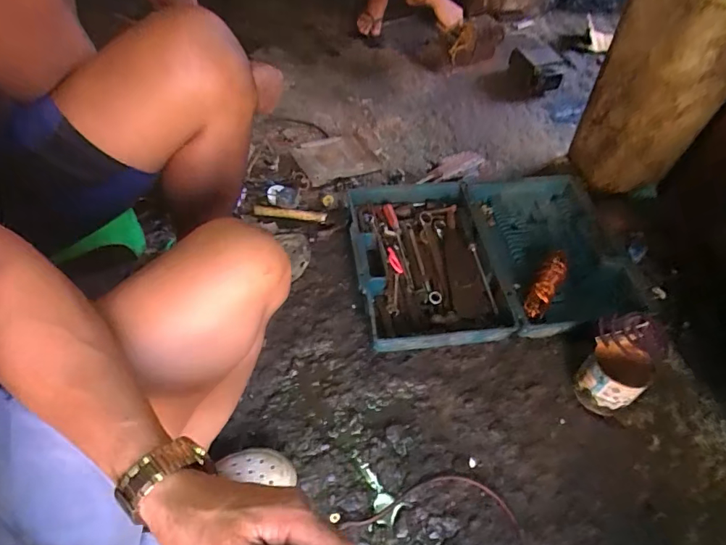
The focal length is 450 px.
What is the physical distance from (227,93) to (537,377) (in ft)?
2.455

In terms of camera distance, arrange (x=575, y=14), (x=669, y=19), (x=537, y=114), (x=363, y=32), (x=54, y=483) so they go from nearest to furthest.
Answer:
(x=54, y=483)
(x=669, y=19)
(x=537, y=114)
(x=363, y=32)
(x=575, y=14)

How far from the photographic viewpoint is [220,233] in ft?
1.393

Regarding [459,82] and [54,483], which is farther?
[459,82]

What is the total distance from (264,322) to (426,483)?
0.465 metres

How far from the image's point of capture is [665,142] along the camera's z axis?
105.1 centimetres

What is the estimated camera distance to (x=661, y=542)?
2.357 feet

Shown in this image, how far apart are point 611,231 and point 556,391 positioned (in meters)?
0.447

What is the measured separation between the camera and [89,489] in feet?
1.289

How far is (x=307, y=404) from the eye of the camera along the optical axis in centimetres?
82.1

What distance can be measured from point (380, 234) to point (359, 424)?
415mm

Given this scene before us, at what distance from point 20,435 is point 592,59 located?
1927 mm

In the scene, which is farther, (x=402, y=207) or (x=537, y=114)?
(x=537, y=114)

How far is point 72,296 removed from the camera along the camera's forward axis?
366 millimetres

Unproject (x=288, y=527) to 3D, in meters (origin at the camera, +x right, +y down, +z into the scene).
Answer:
(-0.046, 0.158, 0.281)

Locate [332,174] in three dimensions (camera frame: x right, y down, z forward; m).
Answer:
(-0.081, -0.258, 1.186)

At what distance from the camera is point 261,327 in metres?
0.454

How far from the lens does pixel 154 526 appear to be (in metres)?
0.280

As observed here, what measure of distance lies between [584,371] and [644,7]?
2.509ft

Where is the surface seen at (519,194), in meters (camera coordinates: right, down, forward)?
(0.399, -0.199, 1.154)

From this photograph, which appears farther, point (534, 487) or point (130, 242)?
point (130, 242)

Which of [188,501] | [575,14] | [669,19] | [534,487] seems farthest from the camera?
[575,14]

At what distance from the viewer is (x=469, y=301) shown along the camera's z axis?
0.961 metres
